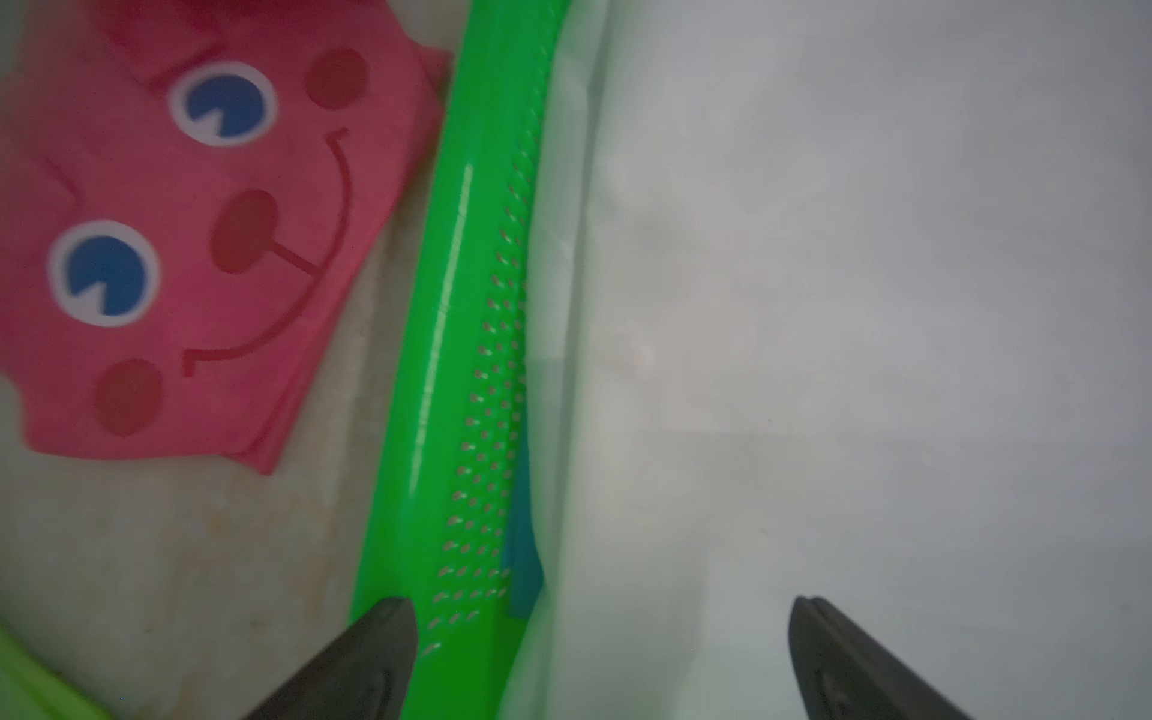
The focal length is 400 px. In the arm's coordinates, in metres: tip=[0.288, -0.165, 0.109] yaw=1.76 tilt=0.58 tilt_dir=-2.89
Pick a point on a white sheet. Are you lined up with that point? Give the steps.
White sheet: pixel (858, 238)
Going straight down, the gripper lands at: (594, 533)
Error right in the image ≈ 0.116 m
Error up in the image ≈ 0.115 m
Image right, in the arm's axes = (cos(yaw), sin(yaw)) = (cos(1.76), sin(1.76)) = (-0.188, 0.982)
Image up, in the arm's axes = (-sin(yaw), cos(yaw)) = (-0.982, -0.188)
Move = error right * image right + error up * image up = 0.116 * (-0.188, 0.982) + 0.115 * (-0.982, -0.188) = (-0.135, 0.092) m
New position = tip + move = (0.288, -0.165) + (-0.135, 0.092) = (0.153, -0.073) m
Distance to move = sqrt((-0.135)^2 + 0.092^2) = 0.163 m
Lined up (within 0.02 m)? 0.163 >= 0.02, so no
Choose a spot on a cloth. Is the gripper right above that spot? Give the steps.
Cloth: pixel (218, 138)
Going straight down, the gripper lands at: (594, 533)
Error right in the image ≈ -0.187 m
Error up in the image ≈ 0.172 m
Image right, in the arm's axes = (cos(yaw), sin(yaw)) = (cos(1.76), sin(1.76)) = (-0.188, 0.982)
Image up, in the arm's axes = (-sin(yaw), cos(yaw)) = (-0.982, -0.188)
Move = error right * image right + error up * image up = -0.187 * (-0.188, 0.982) + 0.172 * (-0.982, -0.188) = (-0.134, -0.216) m
New position = tip + move = (0.288, -0.165) + (-0.134, -0.216) = (0.154, -0.381) m
Distance to move = sqrt((-0.134)^2 + (-0.216)^2) = 0.254 m
Lined up (within 0.02 m)? 0.254 >= 0.02, so no
